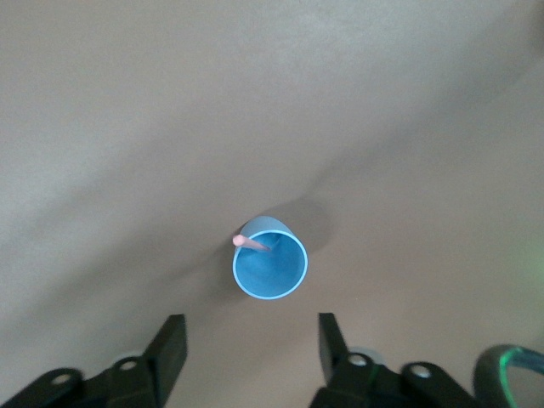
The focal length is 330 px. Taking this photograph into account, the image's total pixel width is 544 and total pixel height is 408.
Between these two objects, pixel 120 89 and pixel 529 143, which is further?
pixel 529 143

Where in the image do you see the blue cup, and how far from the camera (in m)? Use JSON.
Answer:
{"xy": [270, 265], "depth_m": 0.415}

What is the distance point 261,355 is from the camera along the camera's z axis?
1.592 feet

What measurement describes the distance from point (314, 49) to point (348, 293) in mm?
333

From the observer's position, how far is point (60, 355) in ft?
1.470

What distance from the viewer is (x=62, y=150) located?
390mm

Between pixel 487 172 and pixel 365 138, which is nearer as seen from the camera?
pixel 365 138

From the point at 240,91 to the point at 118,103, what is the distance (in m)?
0.145

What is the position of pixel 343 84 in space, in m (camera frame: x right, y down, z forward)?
(0.088, -0.151, 0.411)

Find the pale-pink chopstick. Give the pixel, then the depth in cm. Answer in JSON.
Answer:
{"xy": [250, 244], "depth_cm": 33.1}

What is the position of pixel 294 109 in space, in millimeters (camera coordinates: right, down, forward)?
(26, -120, 411)

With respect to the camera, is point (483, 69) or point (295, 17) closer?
point (295, 17)

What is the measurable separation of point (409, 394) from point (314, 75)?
375 millimetres

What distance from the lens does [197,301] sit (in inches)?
17.83

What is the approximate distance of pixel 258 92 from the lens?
401mm

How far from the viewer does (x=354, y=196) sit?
0.445 m

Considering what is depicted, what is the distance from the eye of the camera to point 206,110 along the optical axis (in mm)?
399

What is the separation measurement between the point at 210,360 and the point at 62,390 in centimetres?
41.7

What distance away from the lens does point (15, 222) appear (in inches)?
15.86
